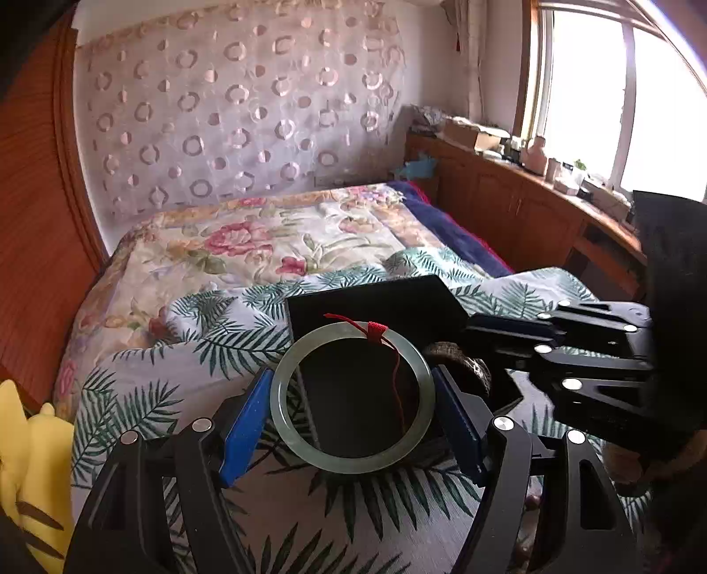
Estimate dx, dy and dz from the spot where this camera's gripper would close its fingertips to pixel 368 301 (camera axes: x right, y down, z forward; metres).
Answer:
(0.012, -0.034, 0.082)

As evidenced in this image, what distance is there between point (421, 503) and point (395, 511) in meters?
0.018

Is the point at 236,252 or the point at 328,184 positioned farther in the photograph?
the point at 328,184

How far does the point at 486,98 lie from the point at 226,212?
1953 mm

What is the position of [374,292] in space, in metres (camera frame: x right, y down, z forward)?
(0.016, -0.006, 0.210)

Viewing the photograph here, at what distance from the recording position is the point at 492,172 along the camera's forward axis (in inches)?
50.46

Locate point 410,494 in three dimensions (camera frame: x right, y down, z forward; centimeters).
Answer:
(3.8, 12.8, 14.4)

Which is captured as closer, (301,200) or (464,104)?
(301,200)

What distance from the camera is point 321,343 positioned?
0.127 m

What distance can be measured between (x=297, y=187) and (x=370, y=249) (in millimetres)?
1292

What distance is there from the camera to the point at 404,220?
3.499ft

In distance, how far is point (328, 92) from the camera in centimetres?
145.3

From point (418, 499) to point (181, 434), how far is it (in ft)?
0.497

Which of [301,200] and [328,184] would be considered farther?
[328,184]

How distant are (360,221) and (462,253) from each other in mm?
410

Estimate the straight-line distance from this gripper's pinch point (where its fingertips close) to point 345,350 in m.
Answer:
0.082

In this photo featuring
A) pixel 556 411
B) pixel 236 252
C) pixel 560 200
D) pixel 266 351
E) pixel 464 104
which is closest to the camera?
pixel 556 411

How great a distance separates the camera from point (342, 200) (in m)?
1.189

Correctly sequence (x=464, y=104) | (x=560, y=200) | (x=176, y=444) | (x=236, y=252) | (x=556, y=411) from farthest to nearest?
1. (x=464, y=104)
2. (x=560, y=200)
3. (x=236, y=252)
4. (x=556, y=411)
5. (x=176, y=444)

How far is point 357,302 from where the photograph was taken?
0.210 m

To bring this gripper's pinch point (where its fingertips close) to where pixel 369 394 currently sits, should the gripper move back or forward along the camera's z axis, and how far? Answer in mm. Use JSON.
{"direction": "forward", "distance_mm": 51}

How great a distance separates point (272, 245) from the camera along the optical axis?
881mm

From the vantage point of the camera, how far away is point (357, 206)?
45.33 inches

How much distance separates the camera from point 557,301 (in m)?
0.292

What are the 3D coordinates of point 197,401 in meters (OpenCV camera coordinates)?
(-0.127, 0.082, 0.183)

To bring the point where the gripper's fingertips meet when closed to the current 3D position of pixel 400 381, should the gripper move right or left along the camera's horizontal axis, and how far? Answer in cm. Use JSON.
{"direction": "right", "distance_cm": 3.1}

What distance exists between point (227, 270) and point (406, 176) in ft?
4.398
